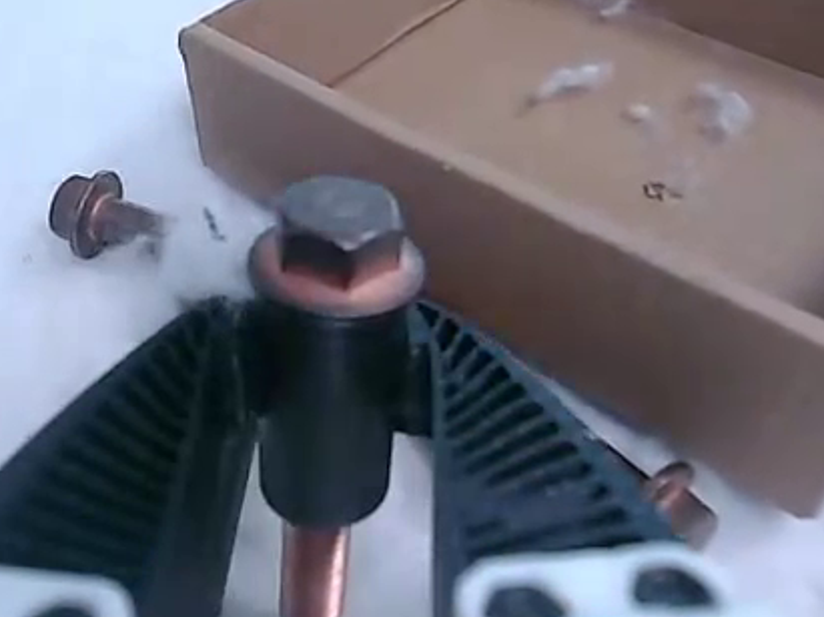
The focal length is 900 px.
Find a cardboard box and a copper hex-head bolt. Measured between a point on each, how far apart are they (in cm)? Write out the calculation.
Cardboard box: pixel (748, 313), depth ~ 14.8 cm
Copper hex-head bolt: pixel (91, 213), depth ~ 21.4 cm
Gap across the image ~ 12.9 cm
Depth gap = 21.4 - 14.8 = 6.6 cm
Straight-line distance = sqrt(gap across the image**2 + depth gap**2) = sqrt(12.9**2 + 6.6**2) = 14.5 cm
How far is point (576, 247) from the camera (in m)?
0.17
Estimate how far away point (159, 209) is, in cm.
23.9
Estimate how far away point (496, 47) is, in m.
0.28
